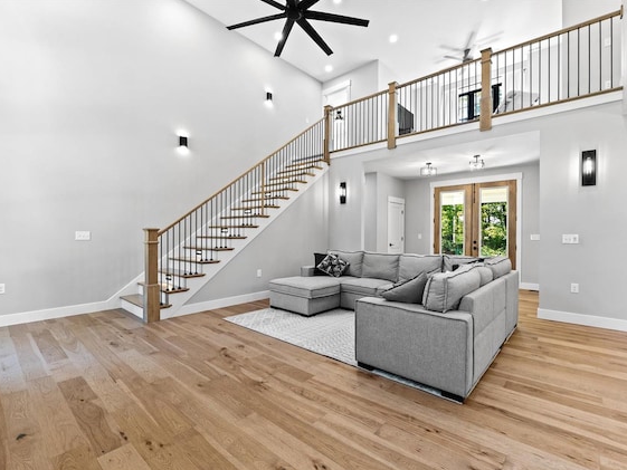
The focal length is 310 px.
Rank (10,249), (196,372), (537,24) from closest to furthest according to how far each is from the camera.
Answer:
(196,372), (10,249), (537,24)

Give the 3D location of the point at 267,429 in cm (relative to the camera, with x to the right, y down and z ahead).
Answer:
(-29, 122, 197)

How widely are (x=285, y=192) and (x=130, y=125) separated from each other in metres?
2.87

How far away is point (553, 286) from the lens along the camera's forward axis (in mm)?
4347

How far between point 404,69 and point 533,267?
5779mm

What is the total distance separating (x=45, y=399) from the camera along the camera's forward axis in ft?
7.69

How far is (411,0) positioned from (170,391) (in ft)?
23.3

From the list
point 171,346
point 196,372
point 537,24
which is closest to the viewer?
point 196,372

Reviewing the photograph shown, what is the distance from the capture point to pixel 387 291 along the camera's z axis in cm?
277

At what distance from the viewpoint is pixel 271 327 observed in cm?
405

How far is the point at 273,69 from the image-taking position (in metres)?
7.56

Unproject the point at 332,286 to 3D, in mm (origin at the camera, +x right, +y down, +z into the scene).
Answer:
(291, 783, 4781)

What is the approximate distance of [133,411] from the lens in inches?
86.0

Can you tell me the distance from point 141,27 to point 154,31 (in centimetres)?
22

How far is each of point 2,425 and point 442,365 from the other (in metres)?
2.95

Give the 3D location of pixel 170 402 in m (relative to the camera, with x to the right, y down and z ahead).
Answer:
(-1.04, 1.22, 2.30)

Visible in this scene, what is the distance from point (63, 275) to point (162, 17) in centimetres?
461

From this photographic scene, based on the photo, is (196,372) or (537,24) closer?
(196,372)

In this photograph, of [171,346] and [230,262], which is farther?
[230,262]

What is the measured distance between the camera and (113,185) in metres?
5.00

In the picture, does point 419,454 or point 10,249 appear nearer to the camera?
point 419,454

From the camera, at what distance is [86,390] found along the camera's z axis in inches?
97.5

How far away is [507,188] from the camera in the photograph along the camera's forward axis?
6.99 metres
